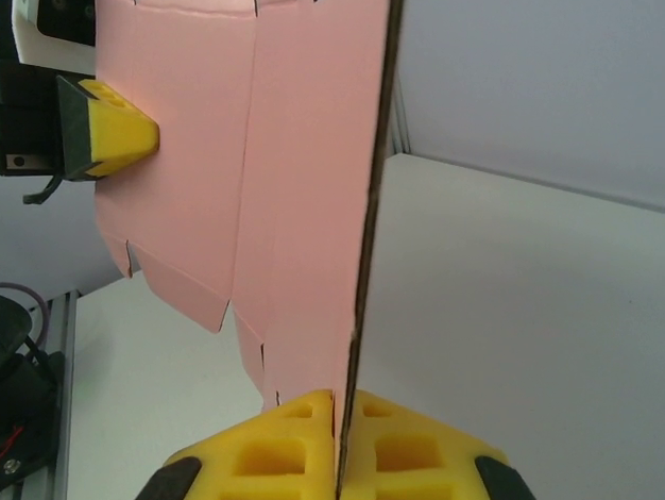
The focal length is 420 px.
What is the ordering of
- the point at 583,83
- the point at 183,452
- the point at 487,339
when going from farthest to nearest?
the point at 583,83
the point at 487,339
the point at 183,452

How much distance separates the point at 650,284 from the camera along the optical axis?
40.2 centimetres

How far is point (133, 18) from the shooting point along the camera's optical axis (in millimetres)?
240

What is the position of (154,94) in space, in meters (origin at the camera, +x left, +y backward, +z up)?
(0.103, -0.239, 0.090)

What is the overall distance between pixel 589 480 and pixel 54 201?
2.590ft

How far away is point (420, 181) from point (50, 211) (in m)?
0.64

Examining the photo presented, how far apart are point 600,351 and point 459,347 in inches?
4.62

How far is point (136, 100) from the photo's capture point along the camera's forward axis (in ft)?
0.82

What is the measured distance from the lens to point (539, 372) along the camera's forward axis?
0.35 m

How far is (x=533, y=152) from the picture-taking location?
0.69m

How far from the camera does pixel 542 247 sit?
0.50m

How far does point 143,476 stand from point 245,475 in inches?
14.44

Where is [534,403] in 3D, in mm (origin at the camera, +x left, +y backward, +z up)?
(-160, -326, -122)

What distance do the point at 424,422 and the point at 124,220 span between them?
27.4 centimetres

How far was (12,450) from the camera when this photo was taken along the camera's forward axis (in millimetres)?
426

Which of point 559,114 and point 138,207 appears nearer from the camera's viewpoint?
point 138,207

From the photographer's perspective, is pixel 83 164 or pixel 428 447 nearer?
pixel 428 447

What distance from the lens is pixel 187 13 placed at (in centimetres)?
20.9

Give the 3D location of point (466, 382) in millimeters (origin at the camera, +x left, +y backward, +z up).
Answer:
(-117, -360, -115)

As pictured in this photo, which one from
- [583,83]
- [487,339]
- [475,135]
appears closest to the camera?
[487,339]

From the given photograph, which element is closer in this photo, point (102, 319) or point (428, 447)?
point (428, 447)

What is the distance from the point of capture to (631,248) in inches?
17.83

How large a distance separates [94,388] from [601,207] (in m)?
0.67
